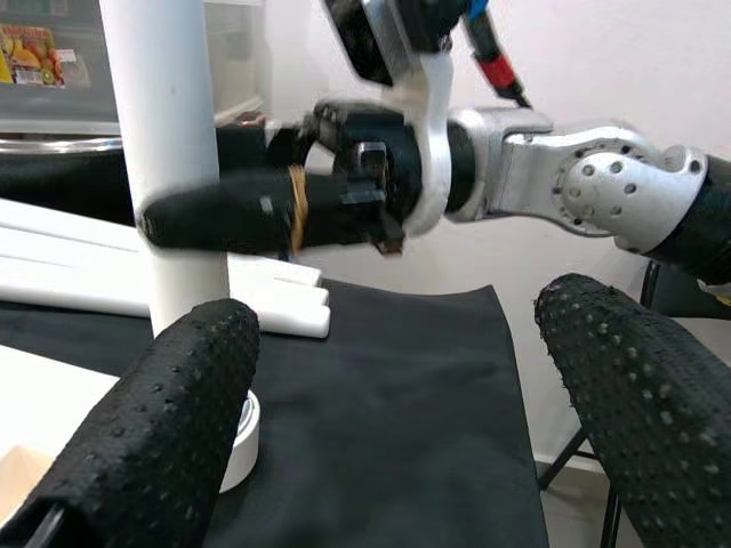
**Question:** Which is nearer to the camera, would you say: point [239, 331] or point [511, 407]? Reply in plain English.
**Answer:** Checking point [239, 331] against point [511, 407], the one with less depth is point [239, 331].

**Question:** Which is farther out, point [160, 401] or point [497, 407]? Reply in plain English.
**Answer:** Of point [160, 401] and point [497, 407], the one with the larger depth is point [497, 407].

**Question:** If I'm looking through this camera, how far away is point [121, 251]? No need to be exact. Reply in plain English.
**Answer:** The camera is separated from point [121, 251] by 41 cm.

